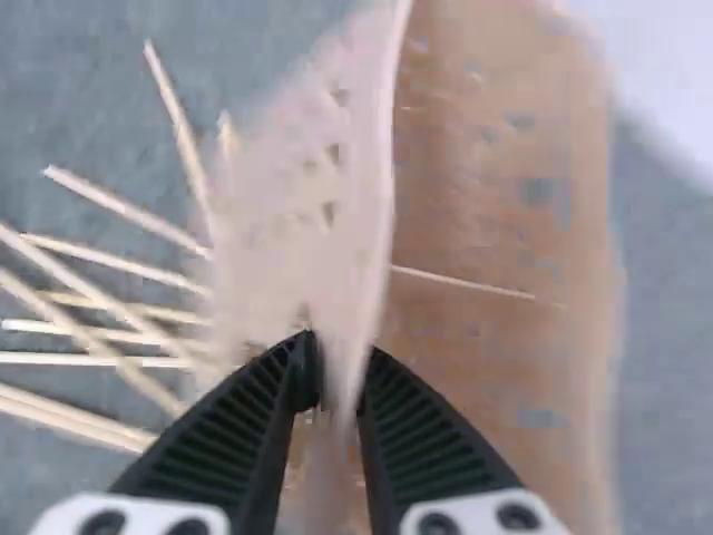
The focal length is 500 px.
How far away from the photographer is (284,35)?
0.35 meters

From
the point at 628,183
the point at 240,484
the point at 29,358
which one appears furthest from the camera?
the point at 628,183

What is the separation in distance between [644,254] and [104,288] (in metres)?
0.41

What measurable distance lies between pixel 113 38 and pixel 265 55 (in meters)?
0.09

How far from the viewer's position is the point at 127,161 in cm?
30.1

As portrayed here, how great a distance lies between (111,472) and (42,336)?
0.08 m

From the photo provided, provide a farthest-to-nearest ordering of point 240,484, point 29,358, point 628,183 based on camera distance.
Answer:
1. point 628,183
2. point 29,358
3. point 240,484

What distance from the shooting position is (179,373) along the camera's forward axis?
291 millimetres

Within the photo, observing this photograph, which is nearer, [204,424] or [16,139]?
[204,424]

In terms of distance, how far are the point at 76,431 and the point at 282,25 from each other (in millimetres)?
282

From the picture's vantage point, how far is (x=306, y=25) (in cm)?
35.4

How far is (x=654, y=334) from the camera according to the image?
1.362 feet

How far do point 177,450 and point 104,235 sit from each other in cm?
23.6

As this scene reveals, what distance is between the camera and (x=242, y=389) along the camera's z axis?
107mm

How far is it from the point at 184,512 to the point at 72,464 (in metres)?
0.24

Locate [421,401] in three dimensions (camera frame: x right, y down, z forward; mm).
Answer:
(14, 28, 105)

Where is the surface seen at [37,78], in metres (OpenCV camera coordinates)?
(-0.181, -0.107, 0.293)

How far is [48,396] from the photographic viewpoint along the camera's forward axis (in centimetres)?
27.0

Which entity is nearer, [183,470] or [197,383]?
[183,470]

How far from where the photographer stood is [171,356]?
292 millimetres

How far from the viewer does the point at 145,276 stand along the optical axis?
29.5 centimetres

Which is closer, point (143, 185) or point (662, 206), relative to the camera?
point (143, 185)

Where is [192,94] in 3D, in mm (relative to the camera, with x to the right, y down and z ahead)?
(-101, -107, 320)
